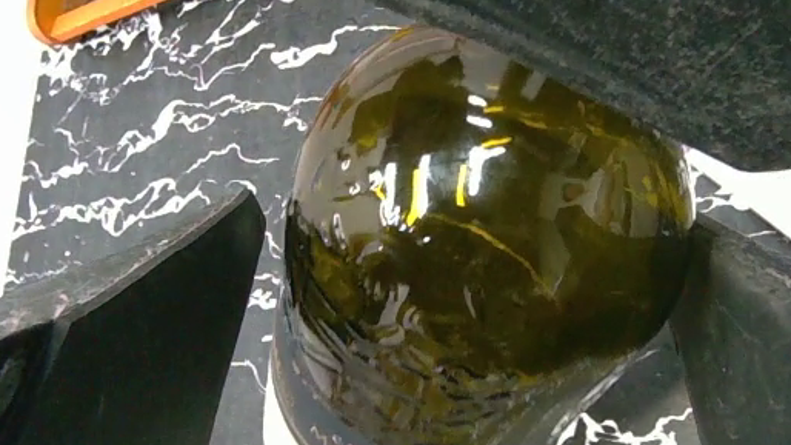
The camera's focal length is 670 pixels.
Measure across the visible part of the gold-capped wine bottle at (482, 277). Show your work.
Real size ≈ 7.1 cm
Endpoints: (284, 254), (675, 300)
Size in the image = √((675 - 284)² + (300 - 254)²) = 394 px
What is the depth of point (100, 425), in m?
0.085
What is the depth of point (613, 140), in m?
0.103
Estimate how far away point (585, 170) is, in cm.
10.1
